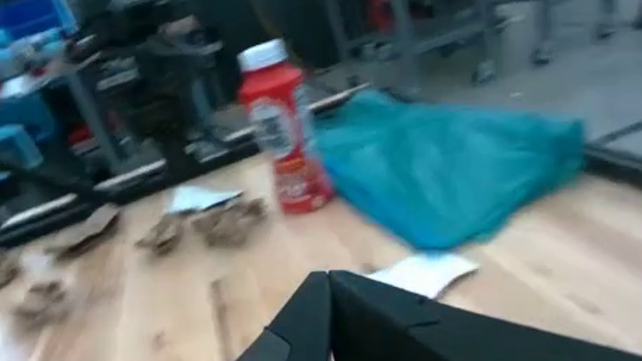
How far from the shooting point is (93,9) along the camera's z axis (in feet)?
1.81

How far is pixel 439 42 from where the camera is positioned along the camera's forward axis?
131.51 inches

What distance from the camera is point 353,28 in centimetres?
382.8

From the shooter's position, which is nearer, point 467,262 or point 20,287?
point 467,262

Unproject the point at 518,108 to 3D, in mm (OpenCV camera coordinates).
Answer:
(1121, -407, 2717)

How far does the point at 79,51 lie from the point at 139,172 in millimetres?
248

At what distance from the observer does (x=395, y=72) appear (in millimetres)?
3833

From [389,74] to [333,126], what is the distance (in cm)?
321.2

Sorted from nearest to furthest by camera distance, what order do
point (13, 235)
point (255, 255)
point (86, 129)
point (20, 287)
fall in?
point (255, 255) → point (20, 287) → point (13, 235) → point (86, 129)

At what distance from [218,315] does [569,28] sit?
421.7cm

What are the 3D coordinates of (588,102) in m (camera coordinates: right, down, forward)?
(1.397, -0.403, 2.521)

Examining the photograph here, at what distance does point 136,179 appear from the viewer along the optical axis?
0.73 m

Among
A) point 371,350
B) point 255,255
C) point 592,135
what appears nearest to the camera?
point 371,350

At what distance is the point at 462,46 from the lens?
412.8 cm

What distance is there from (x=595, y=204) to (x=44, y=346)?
20.11 inches

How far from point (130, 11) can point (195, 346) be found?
404 millimetres

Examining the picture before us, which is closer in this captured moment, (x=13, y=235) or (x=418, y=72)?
(x=13, y=235)

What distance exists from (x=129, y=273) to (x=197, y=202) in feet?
0.48

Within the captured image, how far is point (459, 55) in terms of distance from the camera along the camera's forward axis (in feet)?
13.28

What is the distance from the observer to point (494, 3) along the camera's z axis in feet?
11.33

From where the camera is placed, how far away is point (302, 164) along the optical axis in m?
0.49

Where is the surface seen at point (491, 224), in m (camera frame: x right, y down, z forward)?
(0.144, 0.038, 0.396)

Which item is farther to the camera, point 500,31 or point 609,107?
point 500,31
